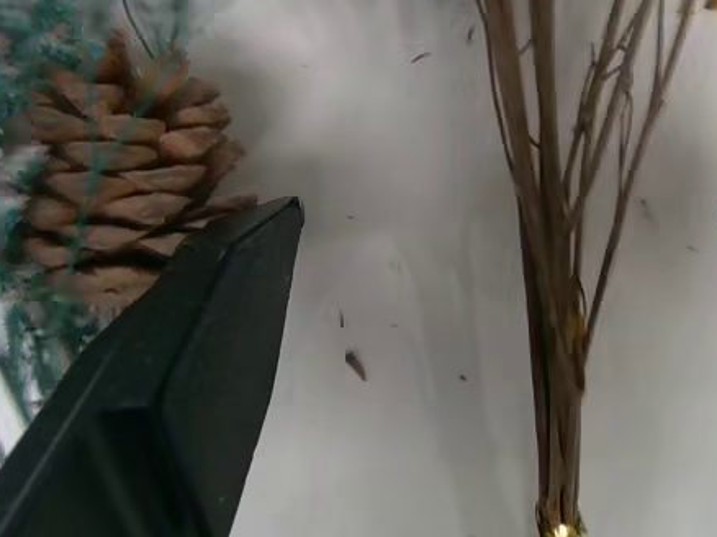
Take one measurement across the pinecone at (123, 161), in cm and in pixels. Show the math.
True span ≈ 4.1 cm
Opposite edges: (22, 243), (215, 88)
Span in pixels = sqrt((215 - 22)^2 + (243 - 88)^2) = 248 px
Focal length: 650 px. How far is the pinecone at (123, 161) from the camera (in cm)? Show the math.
Distance = focal length * true span / span in pixels = 650 * 4.1 / 248 = 10.7 cm
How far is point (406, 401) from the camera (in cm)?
13.3
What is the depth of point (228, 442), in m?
0.072
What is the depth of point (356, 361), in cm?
13.3
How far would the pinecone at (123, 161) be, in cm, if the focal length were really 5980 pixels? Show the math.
Distance = focal length * true span / span in pixels = 5980 * 4.1 / 248 = 98.9 cm
